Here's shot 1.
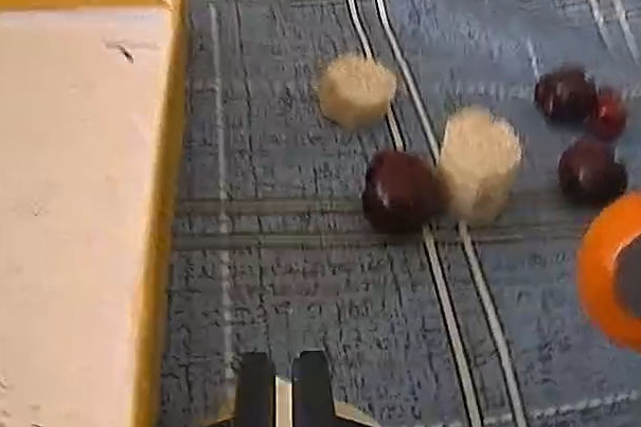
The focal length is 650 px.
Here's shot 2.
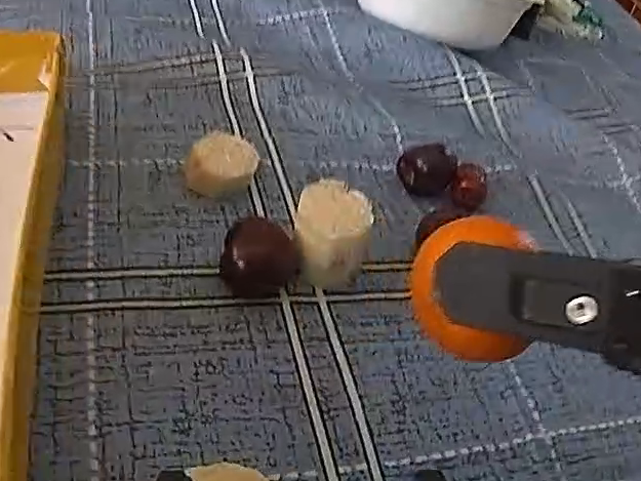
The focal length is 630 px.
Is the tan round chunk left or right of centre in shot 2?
left

